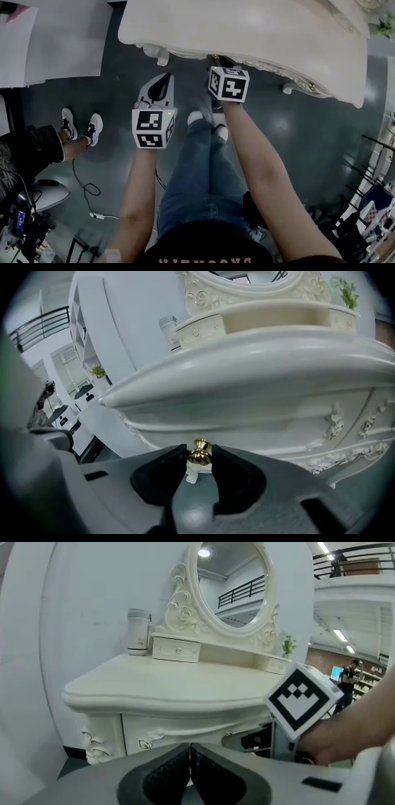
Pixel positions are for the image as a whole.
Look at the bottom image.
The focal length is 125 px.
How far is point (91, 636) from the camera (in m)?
0.47
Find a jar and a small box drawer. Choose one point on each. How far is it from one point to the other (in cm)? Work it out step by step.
Jar: pixel (138, 631), depth ≈ 44.3 cm
Small box drawer: pixel (176, 647), depth ≈ 43.2 cm
Offset in the image plane ≈ 16.1 cm
Depth offset = 44.3 - 43.2 = 1.1 cm
Straight-line distance = √(offset in the image plane² + depth offset²) = √(16.1² + 1.1²) = 16.1 cm
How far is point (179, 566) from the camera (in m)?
0.43
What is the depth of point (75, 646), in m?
0.47
